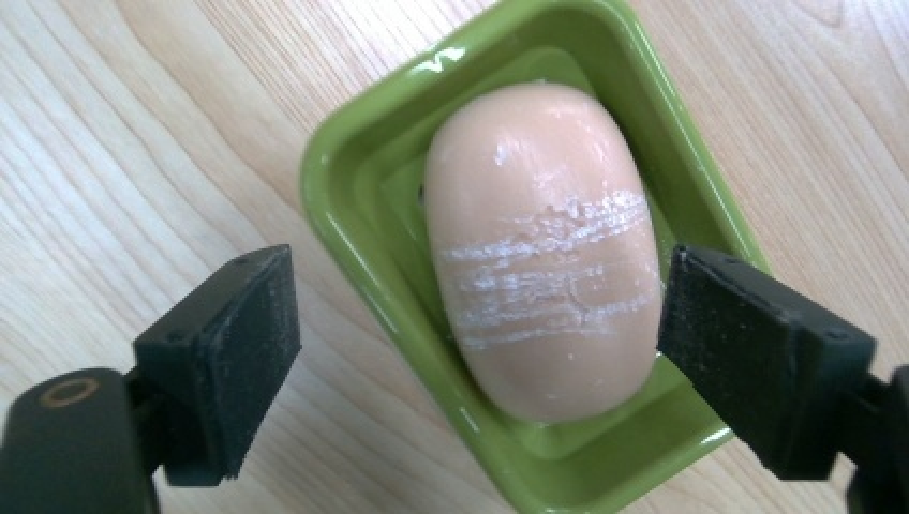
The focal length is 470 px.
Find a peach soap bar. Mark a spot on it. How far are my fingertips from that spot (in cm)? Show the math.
Where the fingertips would meet: pixel (490, 283), depth ≈ 11.2 cm
Peach soap bar: pixel (539, 215), depth ≈ 10.9 cm
Forward = object depth − fingertip depth = 10.9 − 11.2 = -0.3 cm
Right of the fingertips ≈ 1.1 cm
Down from the fingertips ≈ -1.6 cm
Distance = √(forward² + right² + down²) = √((-0.3)² + 1.1² + (-1.6)²) = 2.0 cm
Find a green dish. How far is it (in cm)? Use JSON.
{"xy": [579, 465], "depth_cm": 14.6}
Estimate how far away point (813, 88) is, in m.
0.146
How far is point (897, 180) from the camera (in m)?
0.151
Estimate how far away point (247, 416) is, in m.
0.073
